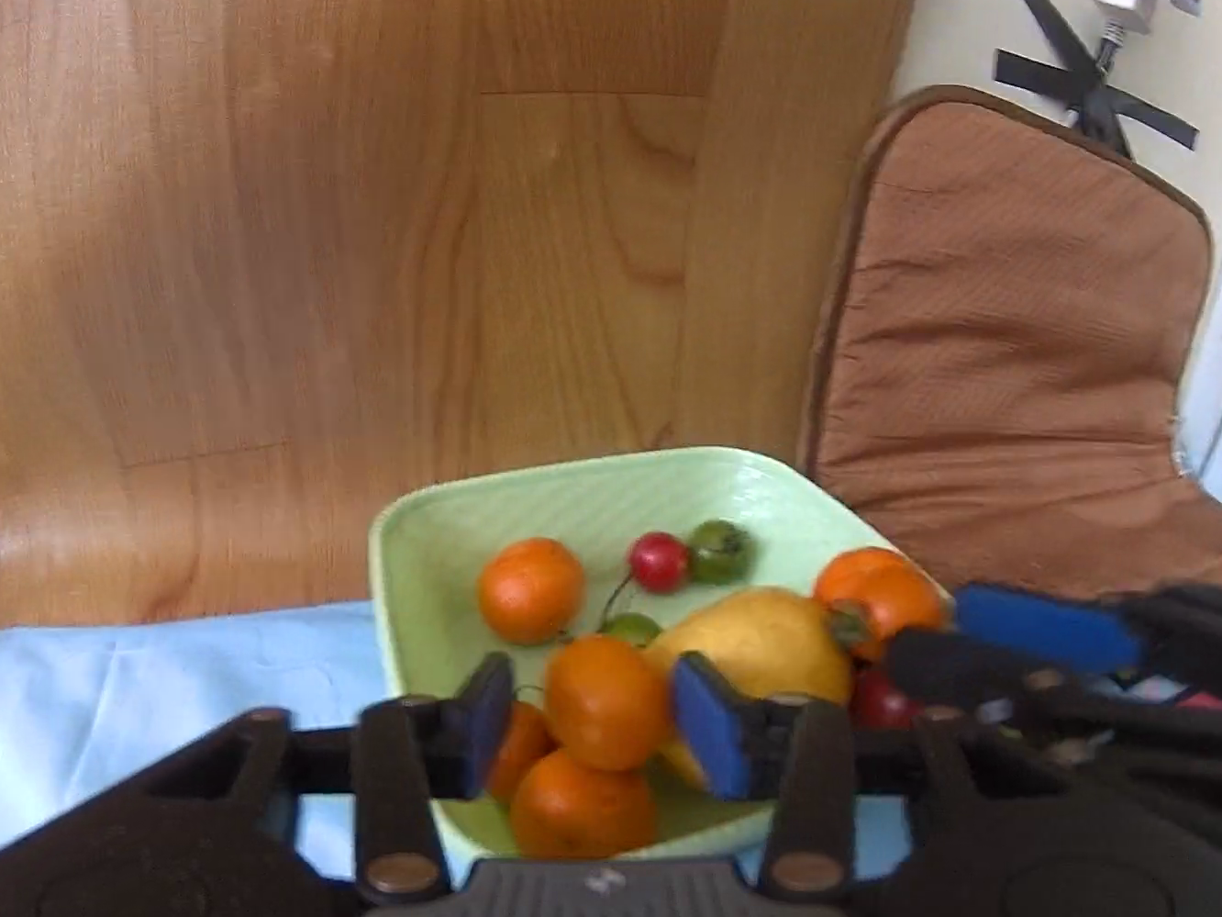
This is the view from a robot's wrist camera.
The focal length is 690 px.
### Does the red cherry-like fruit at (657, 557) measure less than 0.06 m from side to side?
yes

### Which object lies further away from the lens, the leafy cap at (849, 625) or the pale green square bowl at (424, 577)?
the pale green square bowl

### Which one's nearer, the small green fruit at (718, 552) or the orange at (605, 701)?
the orange

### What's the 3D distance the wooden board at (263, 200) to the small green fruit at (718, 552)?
23.0 cm

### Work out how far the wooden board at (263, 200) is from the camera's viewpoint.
21.3 cm

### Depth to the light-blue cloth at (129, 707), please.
20.9 cm

